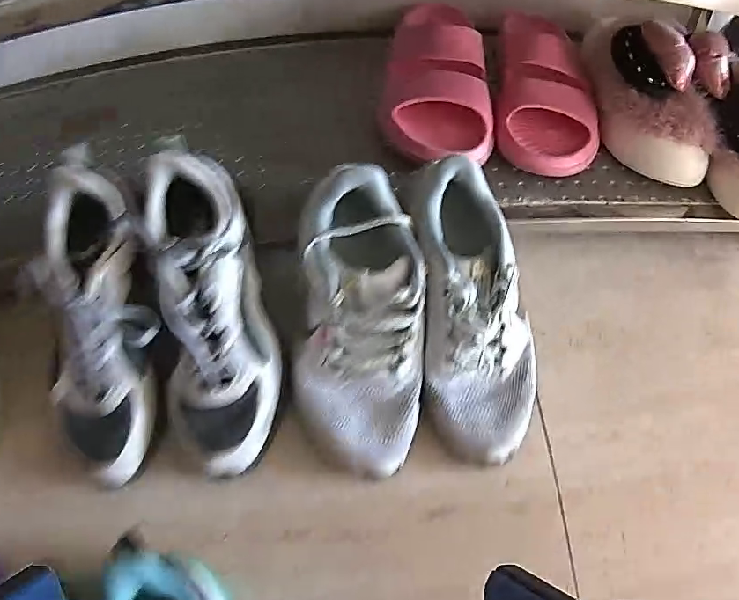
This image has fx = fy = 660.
sensor-to-surface at x=235, y=597 distance:
17.1 in
true distance the surface at x=575, y=325 to the surface at x=415, y=98:
9.8 in
depth reading for the surface at x=415, y=98:
23.0 in
distance the surface at x=6, y=129 to the surface at x=302, y=126:
13.1 in
